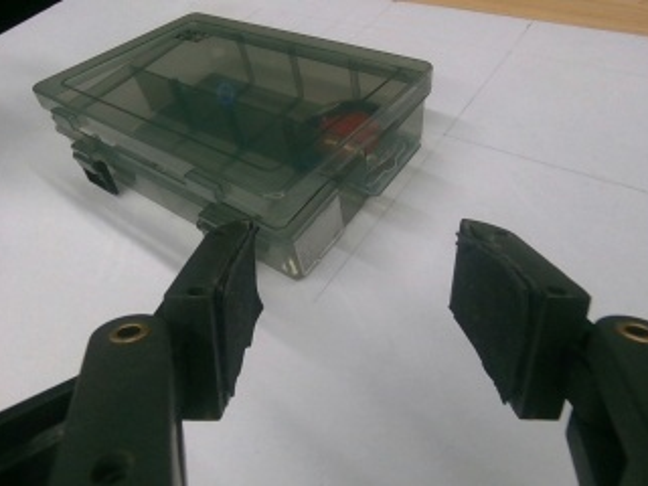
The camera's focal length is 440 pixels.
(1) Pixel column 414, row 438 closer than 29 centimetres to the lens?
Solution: yes
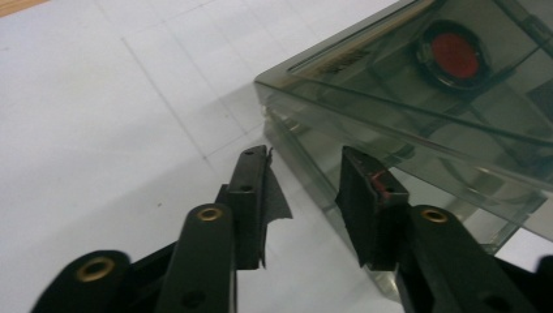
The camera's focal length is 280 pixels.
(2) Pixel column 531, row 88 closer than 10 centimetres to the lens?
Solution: no
